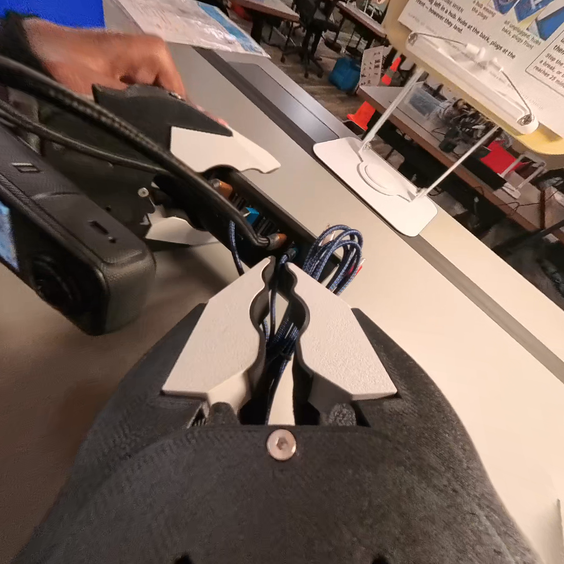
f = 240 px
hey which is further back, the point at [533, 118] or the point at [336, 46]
The point at [336, 46] sits farther back.

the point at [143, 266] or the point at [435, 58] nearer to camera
The closer one is the point at [143, 266].

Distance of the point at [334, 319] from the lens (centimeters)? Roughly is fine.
The camera is 9 cm from the point at [334, 319].

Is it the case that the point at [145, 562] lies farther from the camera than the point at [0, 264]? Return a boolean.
false

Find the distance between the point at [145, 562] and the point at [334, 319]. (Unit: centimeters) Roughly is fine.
Estimated: 7 cm.

